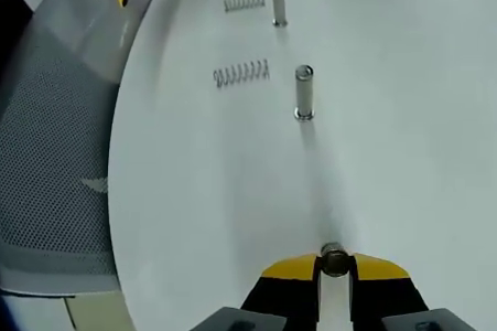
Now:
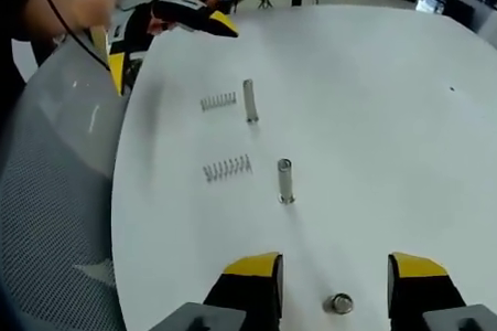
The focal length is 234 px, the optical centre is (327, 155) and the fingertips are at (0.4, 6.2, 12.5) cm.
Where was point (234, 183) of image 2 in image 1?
[247, 90]
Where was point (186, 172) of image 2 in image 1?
[196, 77]
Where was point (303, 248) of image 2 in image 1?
[315, 178]
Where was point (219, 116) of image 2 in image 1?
[243, 18]
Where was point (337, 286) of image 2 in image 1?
[343, 232]
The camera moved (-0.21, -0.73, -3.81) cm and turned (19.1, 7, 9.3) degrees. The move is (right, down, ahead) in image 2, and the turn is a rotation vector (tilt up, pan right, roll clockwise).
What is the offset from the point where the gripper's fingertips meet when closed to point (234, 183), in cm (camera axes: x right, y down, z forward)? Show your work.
Same point in image 1: (247, 90)
Lens distortion: small
With the camera's turn undone = (247, 90) rotated by (-19.1, -7, -9.3) degrees = (213, 185)
Parallax in x = 213 − 234 = -21 px
Pixels from centre = 213 − 327 = -114 px
Depth = (focal length × move right − pixels from centre × move ahead) / parallax = (234 × (-0.21) − (-114) × (-3.81)) / (-21) = (-49.14 − 434.34) / (-21) = -483.48 / (-21) = 23.0 cm
Right of the camera ≈ -9.7 cm
Down from the camera ≈ 3.0 cm
From the fingertips = (right, down, depth) − fingertips = (-9.7, 3.0, 23.0) − (0.4, 6.2, 12.5) = (-10.1, -3.2, 10.5) cm
Between the fingers? no
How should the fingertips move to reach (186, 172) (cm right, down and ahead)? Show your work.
Same point in image 1: (196, 77)
Lens distortion: significant, but it mostly cancels in the depth
With the camera's turn undone = (196, 77) rotated by (-19.1, -7, -9.3) degrees = (157, 180)
Parallax in x = 157 − 186 = -29 px
Pixels from centre = 157 − 327 = -170 px
Depth = (focal length × move right − pixels from centre × move ahead) / parallax = (234 × (-0.21) − (-170) × (-3.81)) / (-29) = (-49.14 − 647.7) / (-29) = -696.84 / (-29) = 24.0 cm
Right of the camera ≈ -16.6 cm
Down from the camera ≈ 2.1 cm
From the fingertips = (right, down, depth) − fingertips = (-16.6, 2.1, 24.0) − (0.4, 6.2, 12.5) = (-17.0, -4.1, 11.5) cm
Between the fingers? no
